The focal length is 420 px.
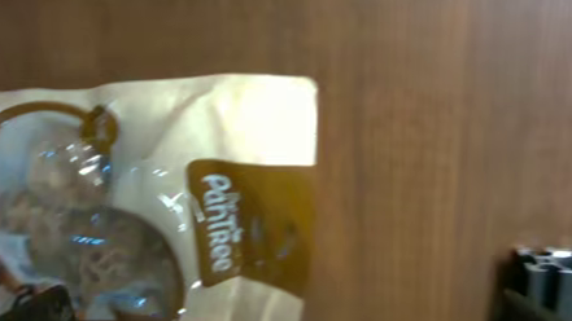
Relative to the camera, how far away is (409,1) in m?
0.189

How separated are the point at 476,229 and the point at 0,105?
0.259m

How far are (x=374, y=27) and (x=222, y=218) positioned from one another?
0.121m

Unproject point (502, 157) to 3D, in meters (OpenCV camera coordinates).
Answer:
(0.104, -0.002, 0.202)

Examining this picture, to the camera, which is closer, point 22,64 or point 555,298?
point 555,298

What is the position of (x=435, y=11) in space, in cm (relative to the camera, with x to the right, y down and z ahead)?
(6.7, -6.7, 18.8)

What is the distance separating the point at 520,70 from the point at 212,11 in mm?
148

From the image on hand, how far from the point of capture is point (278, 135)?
0.206m

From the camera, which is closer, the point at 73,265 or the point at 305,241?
the point at 305,241

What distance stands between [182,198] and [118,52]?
8.7 cm

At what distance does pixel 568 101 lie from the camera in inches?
7.43

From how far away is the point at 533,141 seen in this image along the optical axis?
197 millimetres

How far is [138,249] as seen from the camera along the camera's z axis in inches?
8.71

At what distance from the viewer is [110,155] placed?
8.51 inches

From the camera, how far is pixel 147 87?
0.211 m

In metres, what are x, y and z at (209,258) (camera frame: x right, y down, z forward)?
(-0.040, 0.052, 0.223)

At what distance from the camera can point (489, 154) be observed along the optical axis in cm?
20.3

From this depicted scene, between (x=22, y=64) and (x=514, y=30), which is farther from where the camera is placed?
(x=22, y=64)

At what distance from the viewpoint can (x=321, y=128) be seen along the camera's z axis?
216 millimetres

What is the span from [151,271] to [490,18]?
206 mm

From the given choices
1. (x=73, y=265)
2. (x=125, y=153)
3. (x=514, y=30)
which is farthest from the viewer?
(x=73, y=265)

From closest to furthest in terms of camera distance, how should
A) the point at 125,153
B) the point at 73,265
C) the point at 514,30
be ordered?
the point at 514,30
the point at 125,153
the point at 73,265

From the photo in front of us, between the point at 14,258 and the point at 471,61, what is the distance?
27.8cm
